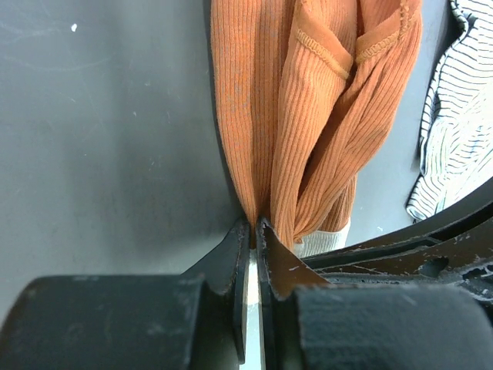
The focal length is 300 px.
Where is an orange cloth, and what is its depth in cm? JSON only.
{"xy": [312, 72], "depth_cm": 11.5}
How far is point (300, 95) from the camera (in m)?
0.116
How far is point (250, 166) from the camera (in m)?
0.131
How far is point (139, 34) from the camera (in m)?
0.101
